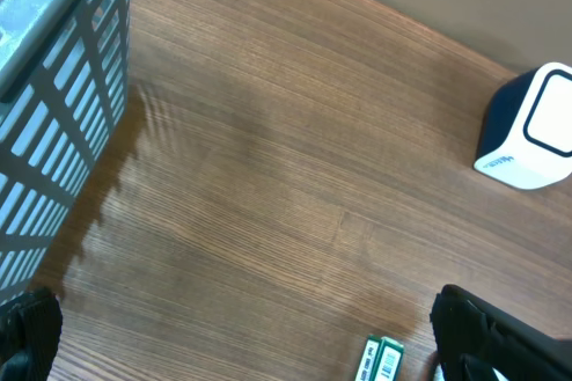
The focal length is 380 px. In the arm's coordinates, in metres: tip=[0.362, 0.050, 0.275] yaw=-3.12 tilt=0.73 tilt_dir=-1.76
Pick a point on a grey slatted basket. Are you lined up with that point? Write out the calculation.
Grey slatted basket: pixel (12, 58)
Where the gripper would land if lowered straight down: (193, 279)
Offset right in the image ≈ -0.068 m
Offset up in the image ≈ 0.067 m
Image right, in the arm's axes = (cos(yaw), sin(yaw)) = (cos(-3.12), sin(-3.12)) = (-1.000, -0.022)
Image up, in the arm's axes = (-sin(yaw), cos(yaw)) = (0.022, -1.000)
Move = offset right × image right + offset up × image up = -0.068 × (-1.000, -0.022) + 0.067 × (0.022, -1.000) = (0.069, -0.066) m
Target = tip + move = (0.362, 0.050) + (0.069, -0.066) = (0.431, -0.016) m
Distance to move = √(0.069² + (-0.066)²) = 0.095 m
Lined up (within 0.02 m)? 0.095 ≥ 0.02, so no
